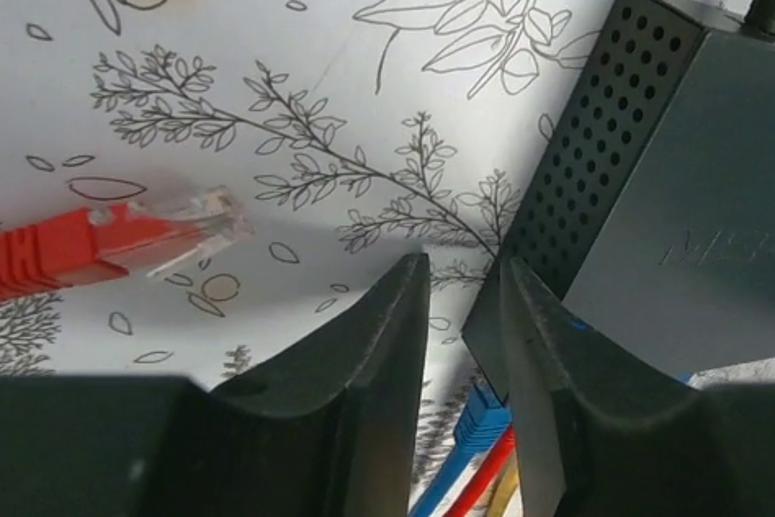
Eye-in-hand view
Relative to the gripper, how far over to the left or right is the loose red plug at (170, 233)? Left: 4.4 cm
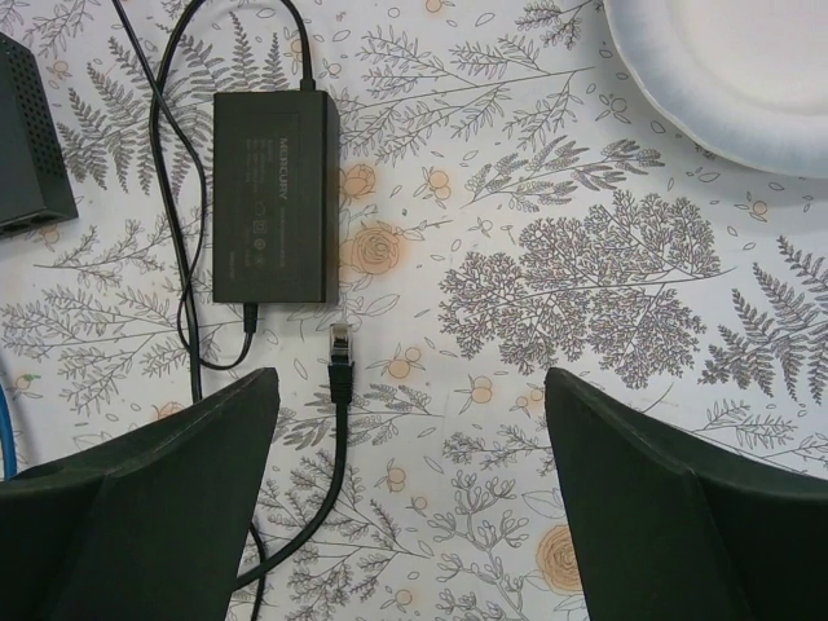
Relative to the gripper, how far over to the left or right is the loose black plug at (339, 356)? Left: 3.9 cm
